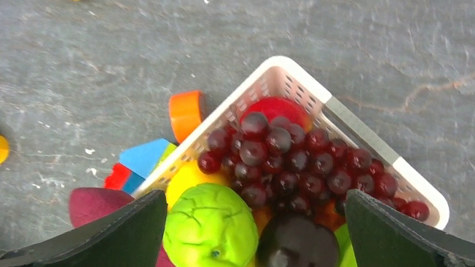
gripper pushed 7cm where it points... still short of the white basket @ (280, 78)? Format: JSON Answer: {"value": true}
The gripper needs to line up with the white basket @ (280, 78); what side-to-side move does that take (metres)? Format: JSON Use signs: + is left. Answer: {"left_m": -0.022}
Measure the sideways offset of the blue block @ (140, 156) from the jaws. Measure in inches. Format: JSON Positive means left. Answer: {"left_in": 4.9}
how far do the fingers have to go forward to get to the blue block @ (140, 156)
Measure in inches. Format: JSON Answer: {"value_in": 5.3}
